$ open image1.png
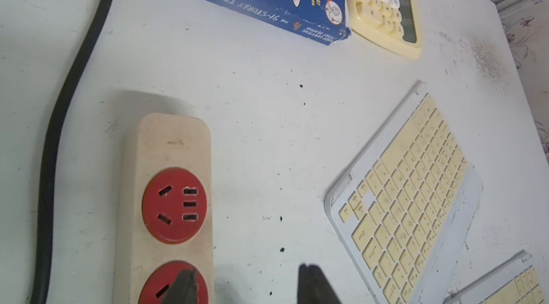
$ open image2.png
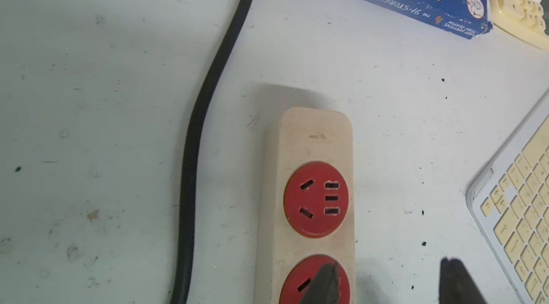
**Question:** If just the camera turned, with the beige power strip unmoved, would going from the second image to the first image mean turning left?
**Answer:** no

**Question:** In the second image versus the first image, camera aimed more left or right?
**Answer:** left

